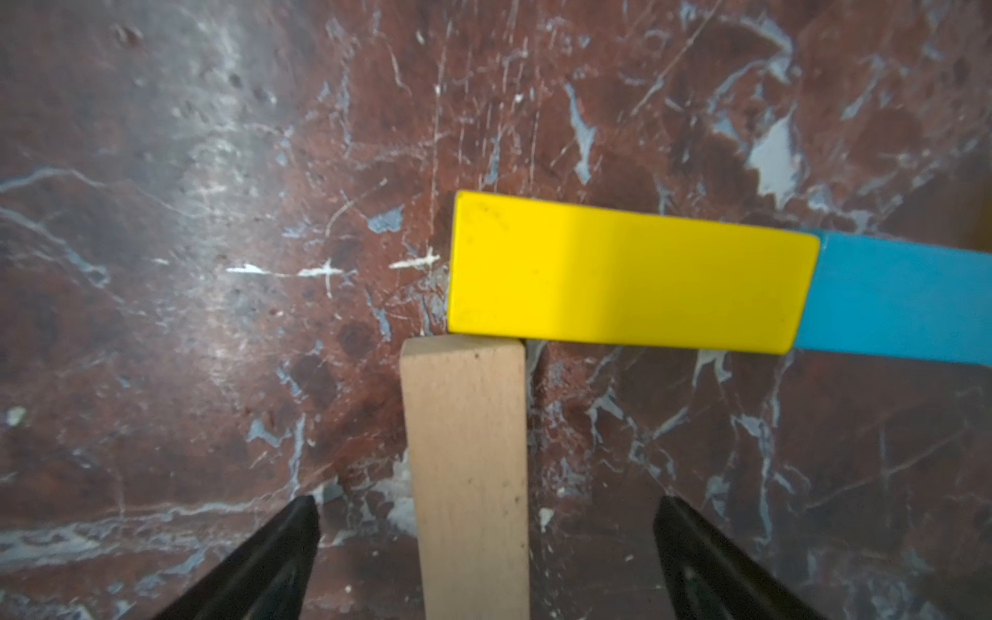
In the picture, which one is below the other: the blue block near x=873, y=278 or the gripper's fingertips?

the gripper's fingertips

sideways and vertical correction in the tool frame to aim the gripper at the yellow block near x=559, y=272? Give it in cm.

right 1.6 cm, up 5.9 cm

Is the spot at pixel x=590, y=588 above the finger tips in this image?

no

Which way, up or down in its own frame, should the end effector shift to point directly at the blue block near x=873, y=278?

up

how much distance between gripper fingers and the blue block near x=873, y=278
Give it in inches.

4.6 in

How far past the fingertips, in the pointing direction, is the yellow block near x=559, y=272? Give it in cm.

1.4 cm

